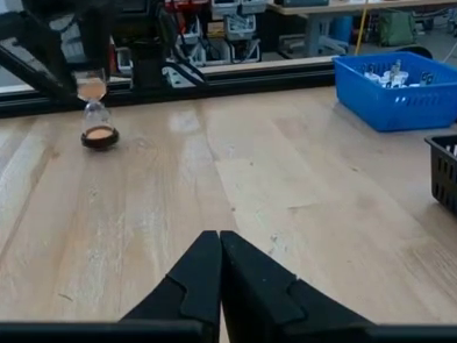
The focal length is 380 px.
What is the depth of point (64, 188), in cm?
38.5
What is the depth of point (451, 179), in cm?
28.8
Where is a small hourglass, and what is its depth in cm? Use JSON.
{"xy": [100, 137], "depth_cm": 45.1}
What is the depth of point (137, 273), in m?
0.274
